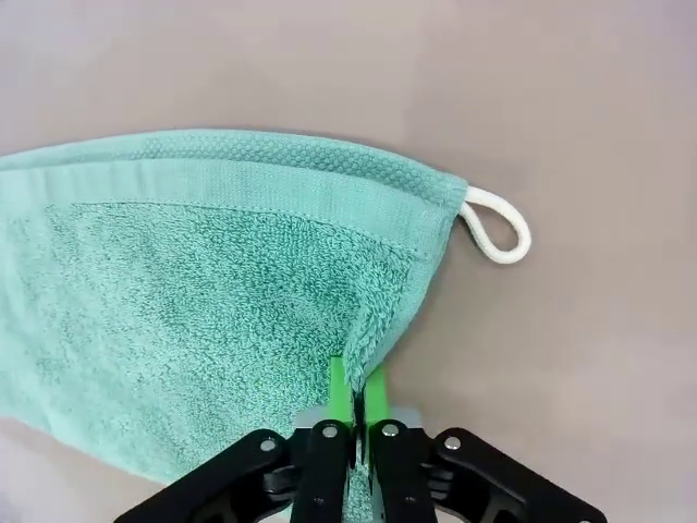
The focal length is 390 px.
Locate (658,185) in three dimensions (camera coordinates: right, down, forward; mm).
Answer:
(122, -33, 119)

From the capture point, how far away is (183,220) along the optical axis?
13.5cm

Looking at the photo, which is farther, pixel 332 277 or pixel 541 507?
pixel 332 277

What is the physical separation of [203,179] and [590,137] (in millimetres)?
141

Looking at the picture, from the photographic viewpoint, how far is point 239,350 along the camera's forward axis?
0.145m

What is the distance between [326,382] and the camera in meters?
0.143

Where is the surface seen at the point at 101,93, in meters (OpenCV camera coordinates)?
(-0.110, -0.078, 0.138)

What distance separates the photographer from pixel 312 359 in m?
0.141

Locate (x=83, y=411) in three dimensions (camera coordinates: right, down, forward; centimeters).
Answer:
(-14.7, 7.8, 17.3)

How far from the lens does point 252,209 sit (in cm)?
13.0

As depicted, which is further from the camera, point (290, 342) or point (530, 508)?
point (290, 342)

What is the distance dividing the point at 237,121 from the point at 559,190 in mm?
120

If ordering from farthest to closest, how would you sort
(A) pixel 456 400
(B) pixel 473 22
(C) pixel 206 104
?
(A) pixel 456 400
(C) pixel 206 104
(B) pixel 473 22

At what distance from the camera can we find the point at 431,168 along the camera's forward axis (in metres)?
0.131

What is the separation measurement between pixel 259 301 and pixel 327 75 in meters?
0.083

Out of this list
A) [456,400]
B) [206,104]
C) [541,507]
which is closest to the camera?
[541,507]

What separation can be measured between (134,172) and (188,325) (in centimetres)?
6.4

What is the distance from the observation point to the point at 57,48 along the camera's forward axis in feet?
0.438

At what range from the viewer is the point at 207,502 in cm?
7.7

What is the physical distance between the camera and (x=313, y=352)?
0.459 ft

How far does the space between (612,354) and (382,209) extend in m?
0.119

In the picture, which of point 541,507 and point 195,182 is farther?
point 195,182

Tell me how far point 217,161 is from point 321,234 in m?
0.047
